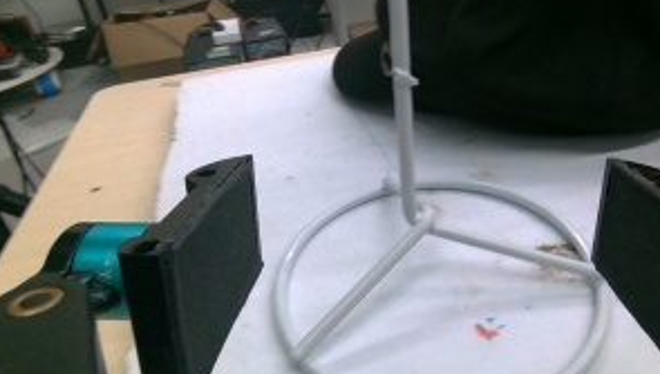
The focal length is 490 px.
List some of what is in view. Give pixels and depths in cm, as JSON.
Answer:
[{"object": "pole", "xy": [403, 63], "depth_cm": 16.4}, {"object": "hat", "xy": [555, 30], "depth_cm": 26.5}]

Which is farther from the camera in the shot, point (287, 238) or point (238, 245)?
point (287, 238)

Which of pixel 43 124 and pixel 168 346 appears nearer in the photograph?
pixel 168 346

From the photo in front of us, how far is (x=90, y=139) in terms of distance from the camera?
0.434m

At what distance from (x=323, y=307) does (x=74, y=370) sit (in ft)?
0.520

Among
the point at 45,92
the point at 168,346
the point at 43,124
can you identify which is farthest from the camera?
the point at 45,92

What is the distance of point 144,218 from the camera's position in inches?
12.41

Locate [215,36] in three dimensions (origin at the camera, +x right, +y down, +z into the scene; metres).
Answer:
(-0.374, -0.499, 1.635)

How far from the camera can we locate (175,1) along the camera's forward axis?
120.41 inches

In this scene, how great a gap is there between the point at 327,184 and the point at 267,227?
0.153 feet

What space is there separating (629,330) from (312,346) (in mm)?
119

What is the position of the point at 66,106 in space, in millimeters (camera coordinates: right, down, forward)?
(-1222, -380, 2378)

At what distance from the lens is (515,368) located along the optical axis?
0.551 feet

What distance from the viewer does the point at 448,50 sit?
278 mm

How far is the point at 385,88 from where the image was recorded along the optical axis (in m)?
0.358

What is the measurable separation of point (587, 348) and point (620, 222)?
0.311 feet

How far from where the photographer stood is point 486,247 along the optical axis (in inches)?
7.65

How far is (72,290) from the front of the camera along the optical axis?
6.8cm
